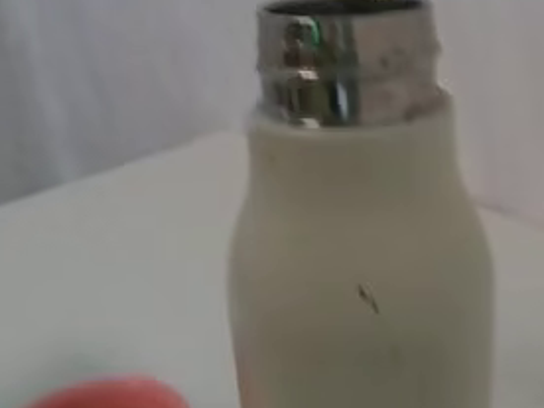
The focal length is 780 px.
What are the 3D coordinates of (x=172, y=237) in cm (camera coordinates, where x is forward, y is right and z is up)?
(61.4, -7.4, -2.7)

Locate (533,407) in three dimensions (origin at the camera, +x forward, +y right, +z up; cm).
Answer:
(37.6, 13.3, -10.4)

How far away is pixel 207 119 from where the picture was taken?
0.826 meters

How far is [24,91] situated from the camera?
3.622ft

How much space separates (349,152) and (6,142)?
1.006 m

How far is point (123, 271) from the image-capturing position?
0.568m

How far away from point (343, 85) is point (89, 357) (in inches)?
13.77

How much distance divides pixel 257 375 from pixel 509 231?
423mm

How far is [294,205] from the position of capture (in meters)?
0.167

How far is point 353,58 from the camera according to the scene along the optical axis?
156 mm

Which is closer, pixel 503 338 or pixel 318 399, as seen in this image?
pixel 318 399

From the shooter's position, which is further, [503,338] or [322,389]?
[503,338]

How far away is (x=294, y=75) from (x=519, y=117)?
42.1 cm

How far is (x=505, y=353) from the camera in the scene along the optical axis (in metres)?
0.422

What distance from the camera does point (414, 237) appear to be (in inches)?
6.26

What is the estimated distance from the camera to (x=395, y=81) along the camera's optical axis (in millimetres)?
158

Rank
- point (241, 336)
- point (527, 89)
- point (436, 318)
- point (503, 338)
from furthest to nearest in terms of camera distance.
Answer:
point (527, 89) > point (503, 338) > point (241, 336) > point (436, 318)

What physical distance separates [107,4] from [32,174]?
33.3cm

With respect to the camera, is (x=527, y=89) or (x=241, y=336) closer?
(x=241, y=336)

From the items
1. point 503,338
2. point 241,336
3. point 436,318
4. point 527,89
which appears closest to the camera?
point 436,318

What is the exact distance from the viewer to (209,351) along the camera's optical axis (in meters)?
0.458

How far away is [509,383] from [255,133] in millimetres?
280

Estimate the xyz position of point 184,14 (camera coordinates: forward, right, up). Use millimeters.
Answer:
(795, -83, 185)
